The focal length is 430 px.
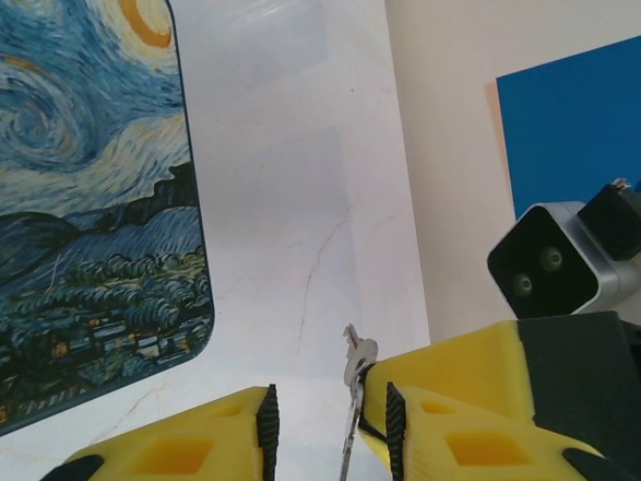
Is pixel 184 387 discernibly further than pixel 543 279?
Yes

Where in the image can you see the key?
[354, 371]

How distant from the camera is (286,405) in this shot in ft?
0.975

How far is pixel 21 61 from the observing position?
104mm

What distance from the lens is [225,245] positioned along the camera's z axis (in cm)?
26.6

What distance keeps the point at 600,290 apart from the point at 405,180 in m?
0.456

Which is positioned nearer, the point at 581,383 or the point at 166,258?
the point at 581,383

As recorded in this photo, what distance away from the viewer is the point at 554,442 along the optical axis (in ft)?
0.211

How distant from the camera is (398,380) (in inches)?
4.16

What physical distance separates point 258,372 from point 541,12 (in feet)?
1.896

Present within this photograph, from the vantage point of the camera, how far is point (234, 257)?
271 mm

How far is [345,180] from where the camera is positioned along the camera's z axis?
426 millimetres

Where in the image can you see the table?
(303, 150)

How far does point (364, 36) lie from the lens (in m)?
0.524

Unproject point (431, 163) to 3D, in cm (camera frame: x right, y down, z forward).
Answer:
(16.2, -11.2, 62.5)

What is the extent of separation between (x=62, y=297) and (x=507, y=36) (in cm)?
63.8

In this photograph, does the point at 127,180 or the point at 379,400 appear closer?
the point at 379,400

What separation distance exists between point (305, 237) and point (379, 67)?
31.9 cm

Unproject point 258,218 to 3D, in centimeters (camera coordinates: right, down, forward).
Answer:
(-4.3, -1.5, 29.8)
